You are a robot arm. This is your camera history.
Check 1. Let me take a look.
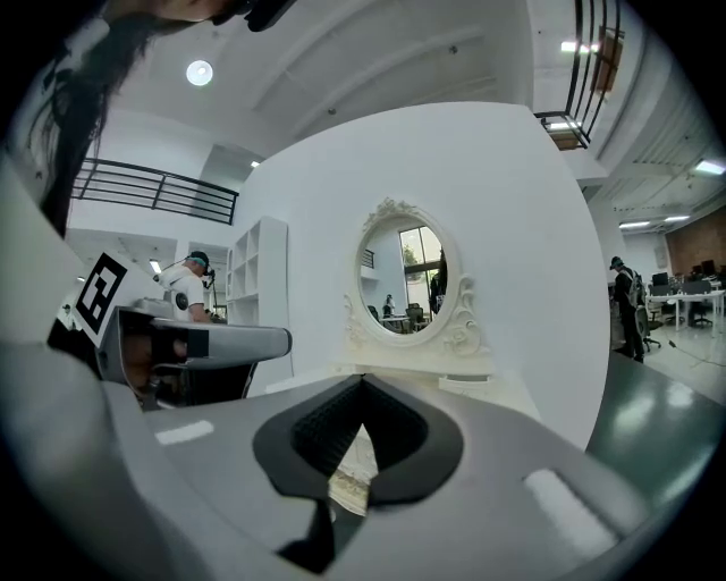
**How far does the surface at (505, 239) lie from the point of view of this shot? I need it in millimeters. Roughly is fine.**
around 373 millimeters

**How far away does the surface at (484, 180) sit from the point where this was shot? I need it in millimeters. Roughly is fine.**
around 393 millimeters

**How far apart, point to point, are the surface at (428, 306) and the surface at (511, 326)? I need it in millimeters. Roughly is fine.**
around 237 millimeters

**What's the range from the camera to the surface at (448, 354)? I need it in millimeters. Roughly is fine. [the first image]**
around 441 millimeters

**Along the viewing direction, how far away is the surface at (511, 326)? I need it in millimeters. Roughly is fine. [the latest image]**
around 360 millimeters

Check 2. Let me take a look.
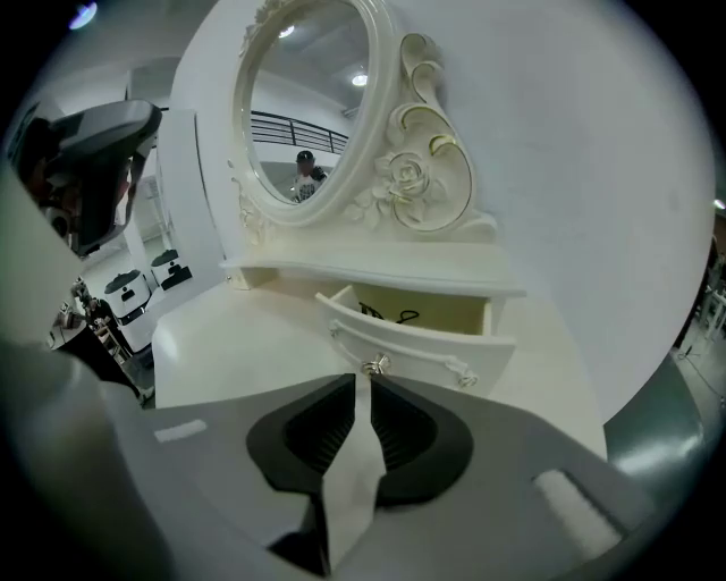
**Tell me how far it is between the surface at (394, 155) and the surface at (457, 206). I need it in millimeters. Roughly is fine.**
around 114 millimeters

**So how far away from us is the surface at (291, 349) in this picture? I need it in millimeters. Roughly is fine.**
around 225 millimeters

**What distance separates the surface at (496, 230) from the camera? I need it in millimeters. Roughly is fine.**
around 183 millimeters

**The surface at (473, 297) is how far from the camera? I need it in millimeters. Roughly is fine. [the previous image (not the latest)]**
around 421 millimeters

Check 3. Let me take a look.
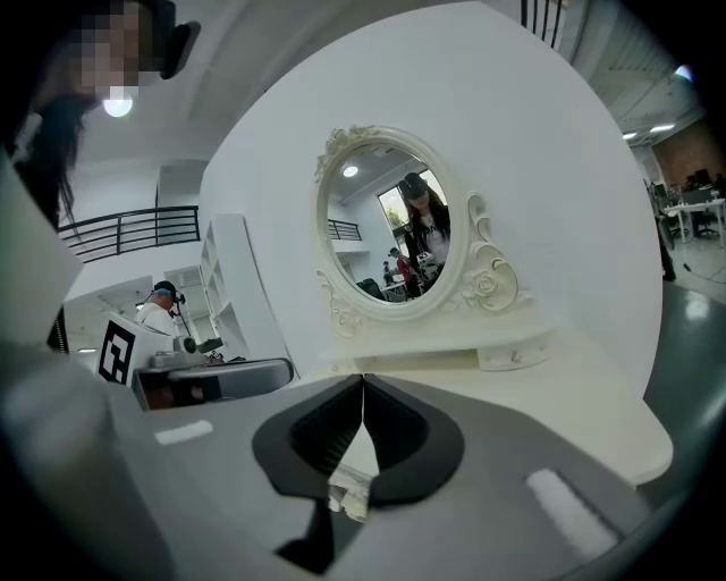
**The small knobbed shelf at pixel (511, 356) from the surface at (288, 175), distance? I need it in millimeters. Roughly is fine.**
around 998 millimeters

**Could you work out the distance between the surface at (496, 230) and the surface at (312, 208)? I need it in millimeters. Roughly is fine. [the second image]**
around 311 millimeters

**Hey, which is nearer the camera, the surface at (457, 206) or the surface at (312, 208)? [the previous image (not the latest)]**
the surface at (457, 206)

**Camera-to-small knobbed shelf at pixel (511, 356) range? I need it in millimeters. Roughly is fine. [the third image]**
around 283 millimeters

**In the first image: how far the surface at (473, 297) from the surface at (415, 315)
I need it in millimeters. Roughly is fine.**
around 177 millimeters

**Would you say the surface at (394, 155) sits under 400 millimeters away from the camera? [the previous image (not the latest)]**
yes

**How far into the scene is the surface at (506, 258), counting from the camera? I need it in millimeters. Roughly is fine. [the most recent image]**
around 336 millimeters

